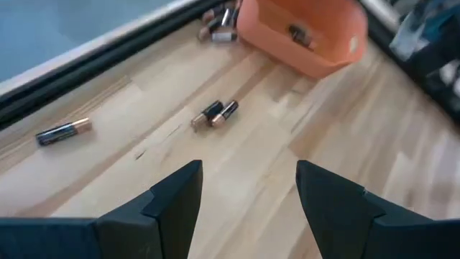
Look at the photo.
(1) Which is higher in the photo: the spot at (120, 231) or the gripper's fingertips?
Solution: The gripper's fingertips.
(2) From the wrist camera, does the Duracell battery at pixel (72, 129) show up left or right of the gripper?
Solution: Left.
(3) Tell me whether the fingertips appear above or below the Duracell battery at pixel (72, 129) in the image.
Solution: Below.
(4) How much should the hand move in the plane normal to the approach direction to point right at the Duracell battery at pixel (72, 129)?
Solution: Left 0.175 meters, down 0.024 meters.
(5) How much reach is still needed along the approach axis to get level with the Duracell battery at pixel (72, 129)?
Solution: About 0.129 meters.
